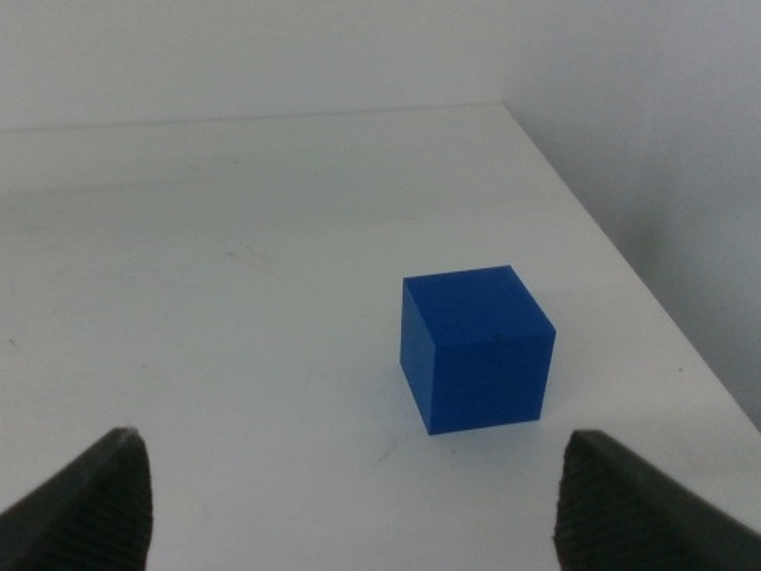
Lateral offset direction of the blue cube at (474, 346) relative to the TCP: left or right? In this image, the blue cube at (474, 346) sits on the gripper's right.
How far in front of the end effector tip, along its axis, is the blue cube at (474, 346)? The approach depth from the fingertips to the blue cube at (474, 346) is about 6.3 in.
